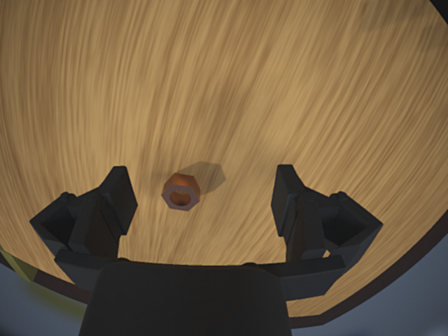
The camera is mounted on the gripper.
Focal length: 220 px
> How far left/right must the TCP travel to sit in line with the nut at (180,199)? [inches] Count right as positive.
-1.6
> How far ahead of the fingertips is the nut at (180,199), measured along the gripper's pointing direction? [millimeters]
110
